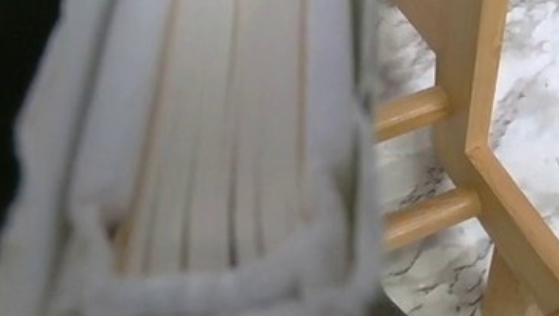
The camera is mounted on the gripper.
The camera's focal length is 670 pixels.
<question>How far from the surface at (445,244) is the surface at (404,261)?</question>
<answer>23 mm</answer>
<question>The surface at (530,28) nearer to the lens than the surface at (484,124)? Answer yes or no.</question>
<answer>no</answer>
<question>Estimate the distance between the camera and the surface at (453,90).</question>
<answer>271 mm</answer>
<question>camera to the surface at (445,244) longer than camera to the surface at (427,100)? Answer yes or no.</question>
<answer>yes</answer>
<question>Range to the surface at (404,261)?</question>
<answer>325 mm</answer>
